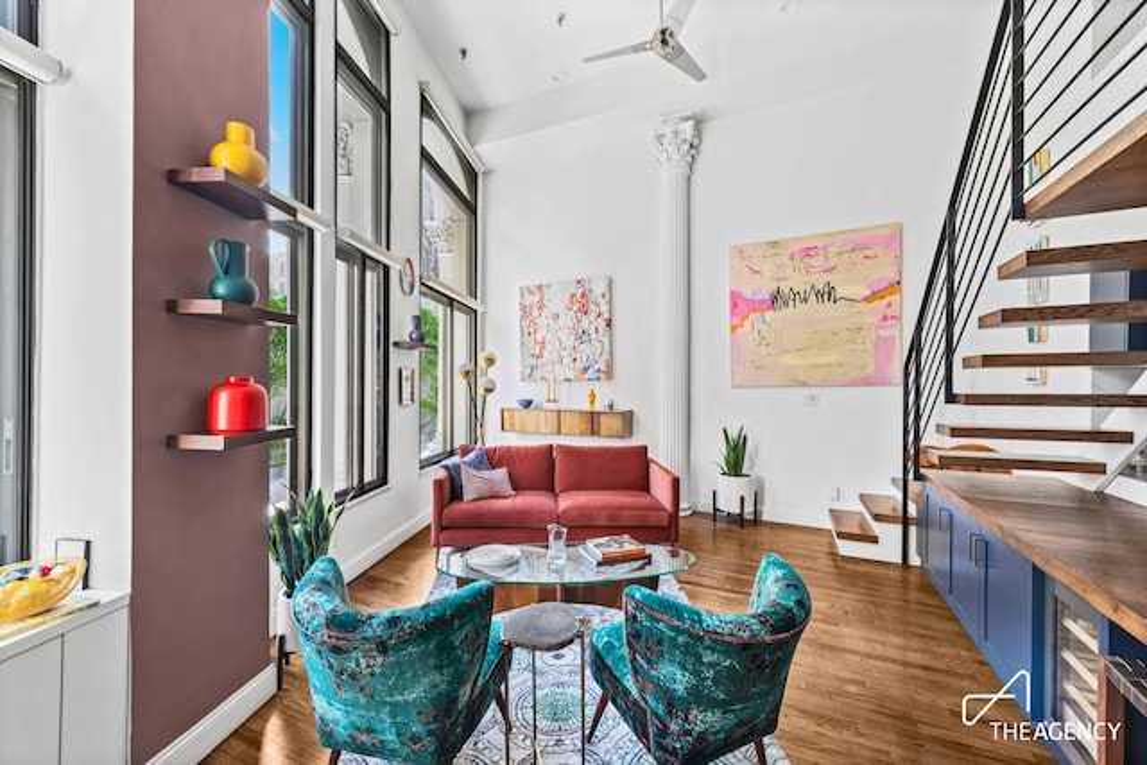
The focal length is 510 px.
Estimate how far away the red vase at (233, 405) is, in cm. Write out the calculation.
Opposite edges: (206, 406), (268, 406)
Physical size ≈ 21.6 cm
Size in the image = 268 − 206 = 62 px
Depth = focal length × physical size / size in the image = 510 × 21.6 / 62 = 177.7 cm
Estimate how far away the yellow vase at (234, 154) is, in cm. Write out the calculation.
Opposite edges: (210, 150), (268, 175)
Physical size ≈ 22.9 cm
Size in the image = √((268 − 210)² + (175 − 150)²) = 63 px
Depth = focal length × physical size / size in the image = 510 × 22.9 / 63 = 185.4 cm
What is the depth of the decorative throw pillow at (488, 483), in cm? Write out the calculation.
Opposite edges: (462, 491), (514, 491)
Physical size ≈ 39.0 cm
Size in the image = 514 − 462 = 52 px
Depth = focal length × physical size / size in the image = 510 × 39.0 / 52 = 382.5 cm
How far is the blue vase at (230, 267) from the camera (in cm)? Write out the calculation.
Opposite edges: (233, 239), (233, 302)
Physical size ≈ 22.2 cm
Size in the image = 302 − 239 = 63 px
Depth = focal length × physical size / size in the image = 510 × 22.2 / 63 = 179.7 cm
